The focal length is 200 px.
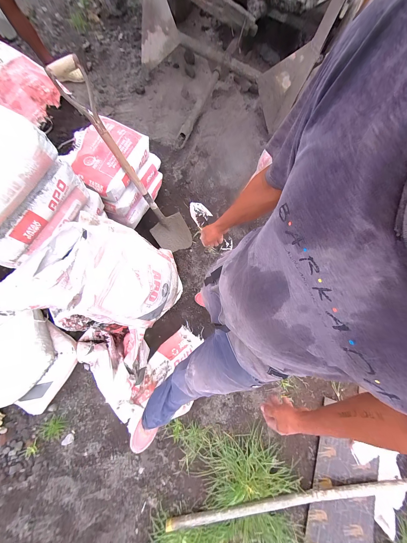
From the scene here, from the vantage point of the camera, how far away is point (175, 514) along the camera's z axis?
100.8 cm

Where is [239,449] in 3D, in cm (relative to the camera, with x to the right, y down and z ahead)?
(19.8, 96.8, 106.7)

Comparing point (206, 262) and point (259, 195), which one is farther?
point (206, 262)

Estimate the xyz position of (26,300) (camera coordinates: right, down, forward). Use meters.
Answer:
(-0.543, 0.089, 0.601)

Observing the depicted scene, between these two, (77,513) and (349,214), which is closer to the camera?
(349,214)

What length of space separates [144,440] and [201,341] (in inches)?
19.54

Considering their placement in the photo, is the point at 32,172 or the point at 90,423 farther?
the point at 90,423

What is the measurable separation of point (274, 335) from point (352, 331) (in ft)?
0.38

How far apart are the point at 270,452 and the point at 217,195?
154.6cm

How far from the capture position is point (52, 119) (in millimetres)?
806

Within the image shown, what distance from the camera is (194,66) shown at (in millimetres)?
1326

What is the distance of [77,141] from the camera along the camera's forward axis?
840 mm

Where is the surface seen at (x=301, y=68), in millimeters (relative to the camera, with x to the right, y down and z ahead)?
(551, -1139, 1099)

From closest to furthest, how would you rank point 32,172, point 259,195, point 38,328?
1. point 259,195
2. point 32,172
3. point 38,328

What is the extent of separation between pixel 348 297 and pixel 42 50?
2.24 metres

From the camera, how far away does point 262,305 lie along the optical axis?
296 mm

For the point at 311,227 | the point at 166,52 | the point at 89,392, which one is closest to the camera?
the point at 311,227

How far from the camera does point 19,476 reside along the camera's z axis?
95.7cm

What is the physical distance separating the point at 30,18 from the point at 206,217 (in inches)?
69.94

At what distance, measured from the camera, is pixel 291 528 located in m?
1.01

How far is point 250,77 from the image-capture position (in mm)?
1191

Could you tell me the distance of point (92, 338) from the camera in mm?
1107

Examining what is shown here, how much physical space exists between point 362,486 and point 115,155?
200.7cm
